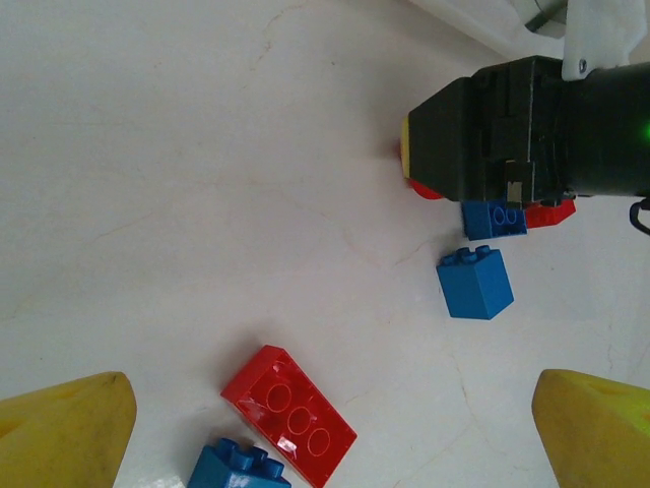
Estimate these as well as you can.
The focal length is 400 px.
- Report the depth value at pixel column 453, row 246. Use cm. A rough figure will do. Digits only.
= 29
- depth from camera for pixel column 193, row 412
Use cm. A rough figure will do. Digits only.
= 18
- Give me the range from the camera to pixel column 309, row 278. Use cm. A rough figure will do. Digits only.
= 22
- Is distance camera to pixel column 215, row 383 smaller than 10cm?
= No.
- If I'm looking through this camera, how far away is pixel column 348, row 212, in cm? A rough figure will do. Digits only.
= 24
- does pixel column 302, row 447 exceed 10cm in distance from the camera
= Yes.
